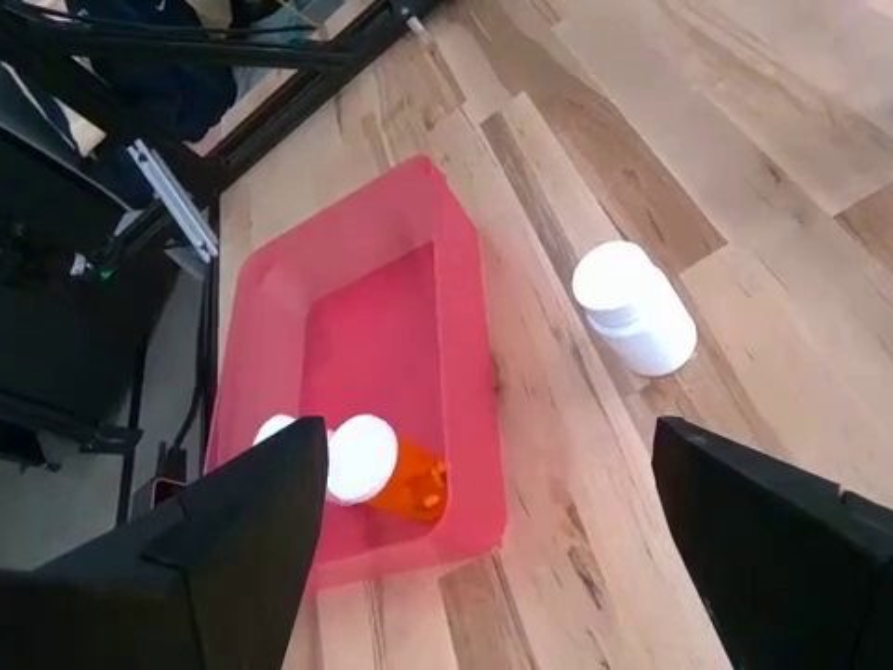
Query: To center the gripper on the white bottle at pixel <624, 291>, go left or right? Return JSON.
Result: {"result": "right"}
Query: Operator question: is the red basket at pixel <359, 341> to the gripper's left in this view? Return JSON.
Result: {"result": true}
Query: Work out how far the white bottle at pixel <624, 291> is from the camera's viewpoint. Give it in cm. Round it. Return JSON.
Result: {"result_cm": 26}
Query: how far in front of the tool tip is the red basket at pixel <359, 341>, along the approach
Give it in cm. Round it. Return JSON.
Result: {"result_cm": 33}
